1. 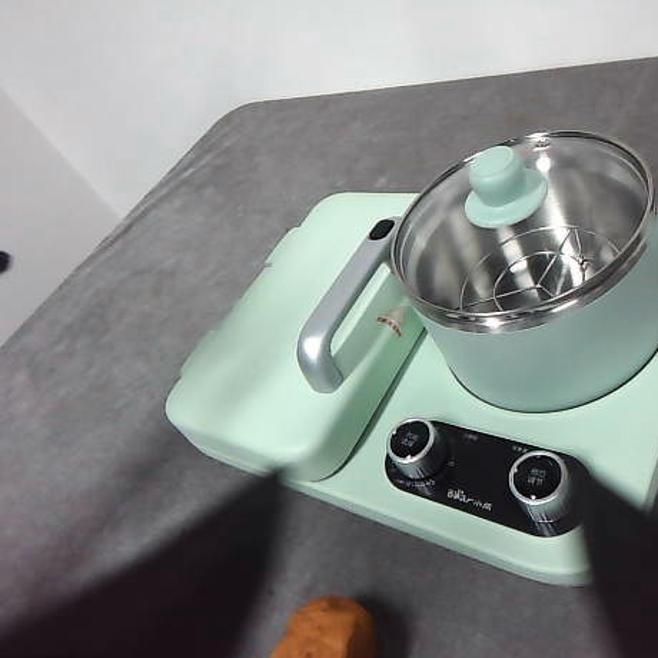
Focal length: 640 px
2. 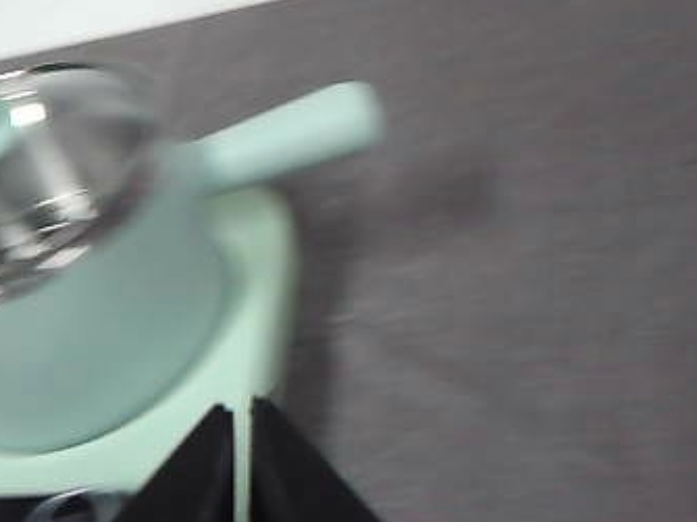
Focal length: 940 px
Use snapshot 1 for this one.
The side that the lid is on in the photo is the right.
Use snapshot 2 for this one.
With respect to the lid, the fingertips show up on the right side of the frame.
